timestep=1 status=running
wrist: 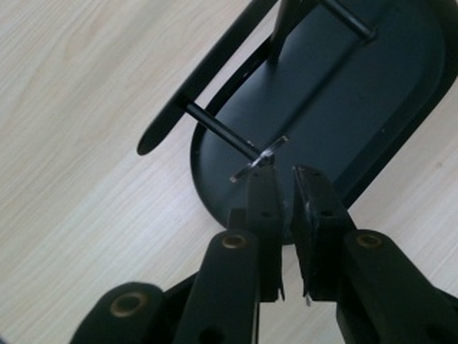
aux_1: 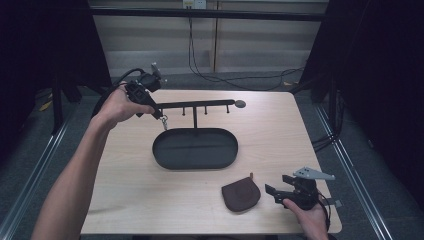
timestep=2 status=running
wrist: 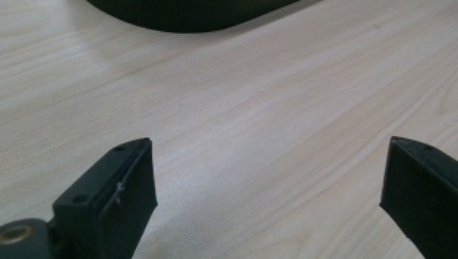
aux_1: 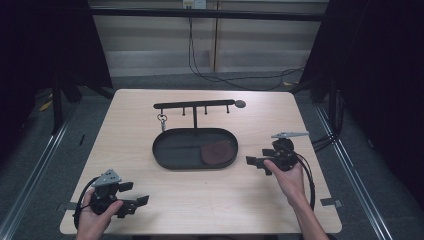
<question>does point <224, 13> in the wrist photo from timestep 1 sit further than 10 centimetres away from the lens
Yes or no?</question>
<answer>Yes</answer>
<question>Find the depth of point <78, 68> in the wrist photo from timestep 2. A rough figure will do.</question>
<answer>Point <78, 68> in the wrist photo from timestep 2 has a depth from the camera of 17 centimetres.</answer>
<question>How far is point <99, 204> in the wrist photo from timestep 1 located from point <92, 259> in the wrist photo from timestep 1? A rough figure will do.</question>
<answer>Measured point to point, point <99, 204> in the wrist photo from timestep 1 and point <92, 259> in the wrist photo from timestep 1 are 5 centimetres apart.</answer>
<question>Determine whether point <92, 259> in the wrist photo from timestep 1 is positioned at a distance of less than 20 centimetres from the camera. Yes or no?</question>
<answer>No</answer>
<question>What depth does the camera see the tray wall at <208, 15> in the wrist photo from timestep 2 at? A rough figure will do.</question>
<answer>The range from the camera to the tray wall at <208, 15> in the wrist photo from timestep 2 is 19 centimetres.</answer>
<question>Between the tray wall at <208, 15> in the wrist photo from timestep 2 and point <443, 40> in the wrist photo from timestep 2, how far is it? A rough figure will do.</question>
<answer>The vector from point <443, 40> in the wrist photo from timestep 2 to the tray wall at <208, 15> in the wrist photo from timestep 2 has a length of 20 centimetres.</answer>
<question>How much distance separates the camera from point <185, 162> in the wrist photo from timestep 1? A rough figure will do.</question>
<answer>From where the picture was taken, point <185, 162> in the wrist photo from timestep 1 is about 30 centimetres away.</answer>
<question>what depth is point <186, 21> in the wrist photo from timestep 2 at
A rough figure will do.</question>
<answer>Point <186, 21> in the wrist photo from timestep 2 is at a depth of 19 centimetres.</answer>
